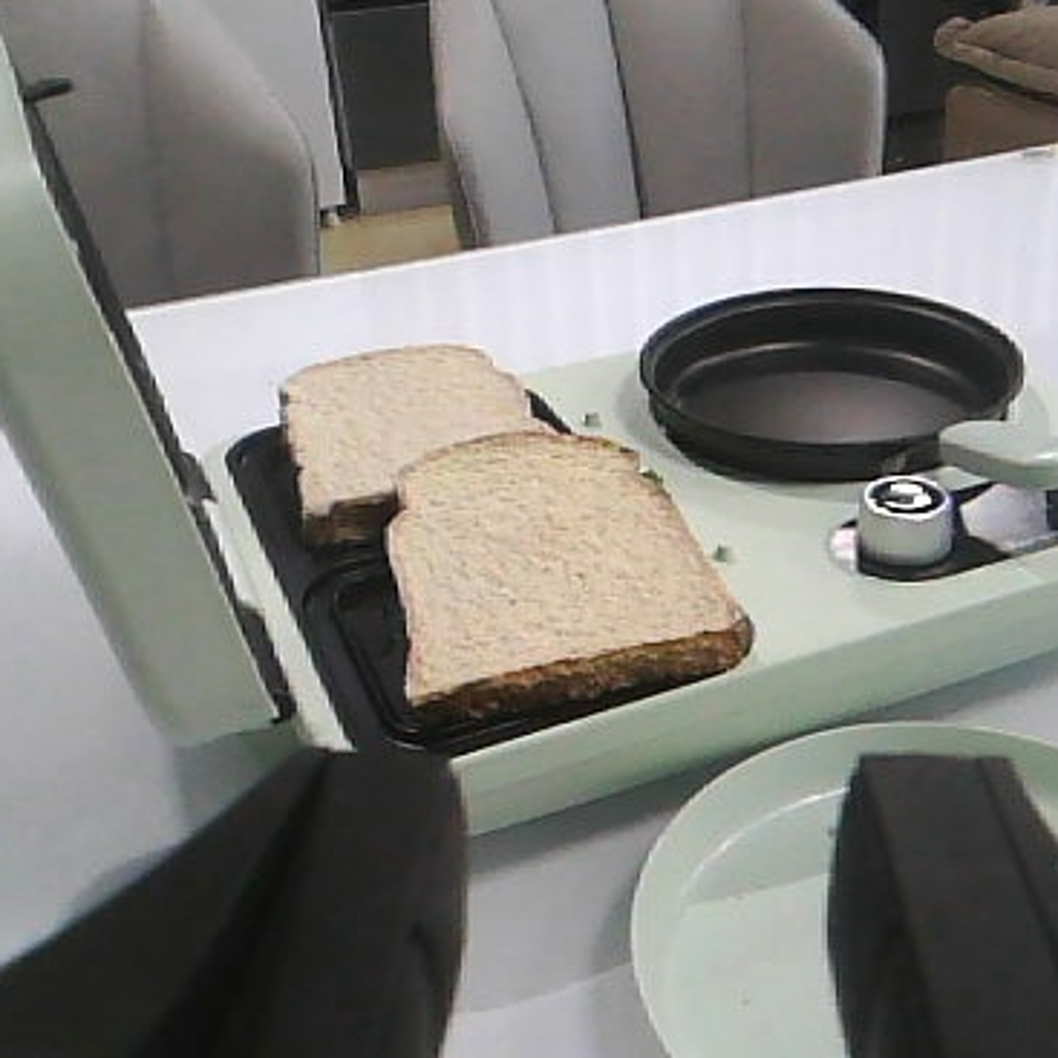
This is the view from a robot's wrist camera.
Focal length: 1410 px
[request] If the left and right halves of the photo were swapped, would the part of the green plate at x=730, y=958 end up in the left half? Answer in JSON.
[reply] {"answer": "yes"}
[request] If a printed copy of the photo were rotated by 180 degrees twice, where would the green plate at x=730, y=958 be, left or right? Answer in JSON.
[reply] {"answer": "right"}
